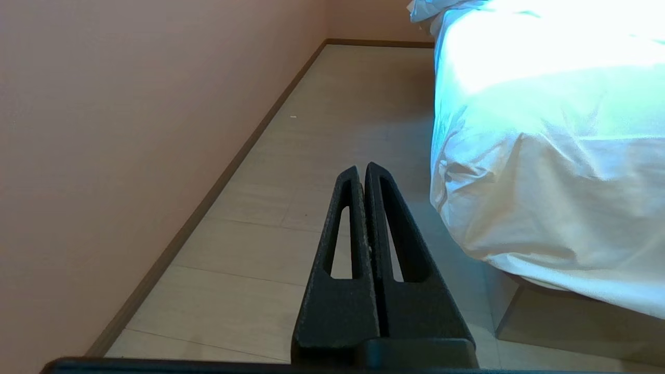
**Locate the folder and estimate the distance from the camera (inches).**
I can't tell, because I don't see any folder.

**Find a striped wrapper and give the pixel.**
I don't see the striped wrapper anywhere in the frame.

**Check whether the camera can see a bed. (yes/no)**
yes

